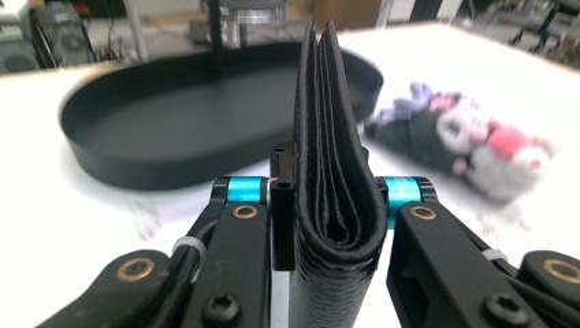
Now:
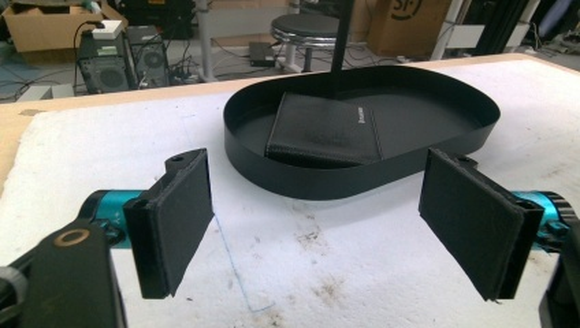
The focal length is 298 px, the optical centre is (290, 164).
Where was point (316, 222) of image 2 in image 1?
[158, 216]
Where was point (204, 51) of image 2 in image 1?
[134, 31]
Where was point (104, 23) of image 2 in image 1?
[5, 3]
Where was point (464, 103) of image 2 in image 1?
[354, 76]
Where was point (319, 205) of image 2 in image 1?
[167, 198]
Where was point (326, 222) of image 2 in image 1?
[169, 215]
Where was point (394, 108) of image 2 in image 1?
[284, 86]
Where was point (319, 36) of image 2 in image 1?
[249, 11]
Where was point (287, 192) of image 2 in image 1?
[131, 187]
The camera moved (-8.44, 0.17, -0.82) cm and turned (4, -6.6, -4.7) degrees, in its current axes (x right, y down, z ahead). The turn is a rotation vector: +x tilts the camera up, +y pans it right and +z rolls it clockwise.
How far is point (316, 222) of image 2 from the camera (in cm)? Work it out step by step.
Same point in image 1: (158, 216)
Lens distortion: small
Without the rotation = (158, 216) rotated by (-4, 6.6, 4.7) degrees = (191, 226)
Parallax in x = 191 - 316 = -125 px
Pixels from centre = 191 - 290 = -99 px
Depth = (focal length × move right - pixels from centre × move ahead) / parallax = (298 × (-8.44) - (-99) × (-0.82)) / (-125) = (-2515.12 - 81.18) / (-125) = -2596.3 / (-125) = 20.8 cm
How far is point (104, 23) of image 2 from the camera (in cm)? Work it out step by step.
Same point in image 1: (5, 3)
Lens distortion: small
Without the rotation = (5, 3) rotated by (-4, 6.6, 4.7) degrees = (84, 23)
Parallax in x = 84 - 104 = -20 px
Pixels from centre = 84 - 290 = -206 px
Depth = (focal length × move right - pixels from centre × move ahead) / parallax = (298 × (-8.44) - (-206) × (-0.82)) / (-20) = (-2515.12 - 168.92) / (-20) = -2684.04 / (-20) = 134.2 cm
